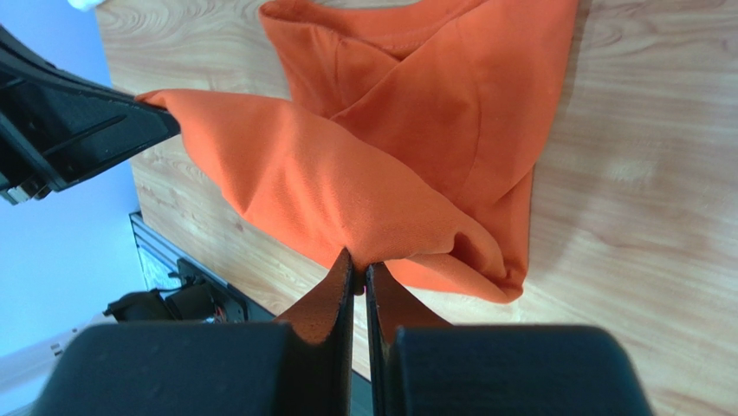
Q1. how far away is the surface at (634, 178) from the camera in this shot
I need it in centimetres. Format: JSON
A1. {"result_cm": 20.7}

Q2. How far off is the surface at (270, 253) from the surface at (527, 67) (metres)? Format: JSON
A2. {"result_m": 0.365}

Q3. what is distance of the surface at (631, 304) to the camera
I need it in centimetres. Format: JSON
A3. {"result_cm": 22.7}

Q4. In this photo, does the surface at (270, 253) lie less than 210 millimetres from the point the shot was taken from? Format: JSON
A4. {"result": false}

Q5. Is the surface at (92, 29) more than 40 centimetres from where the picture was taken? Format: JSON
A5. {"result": true}

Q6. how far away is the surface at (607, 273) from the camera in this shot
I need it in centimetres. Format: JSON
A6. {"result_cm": 23.1}

